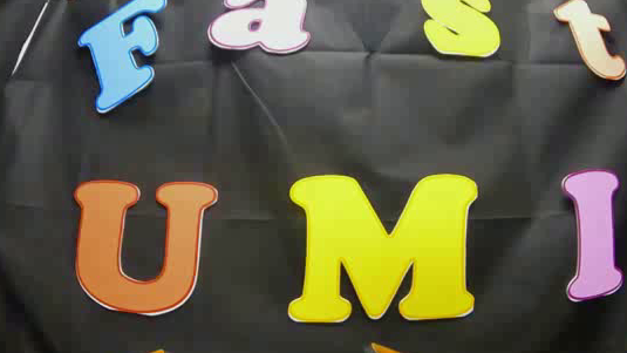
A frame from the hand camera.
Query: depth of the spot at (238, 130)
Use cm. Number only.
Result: 65.1
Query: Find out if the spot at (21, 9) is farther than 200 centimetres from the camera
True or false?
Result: False.
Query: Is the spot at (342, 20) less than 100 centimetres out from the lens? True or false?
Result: True.
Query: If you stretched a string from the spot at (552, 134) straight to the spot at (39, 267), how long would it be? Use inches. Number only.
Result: 41.1
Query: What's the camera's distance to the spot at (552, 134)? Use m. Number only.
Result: 0.602
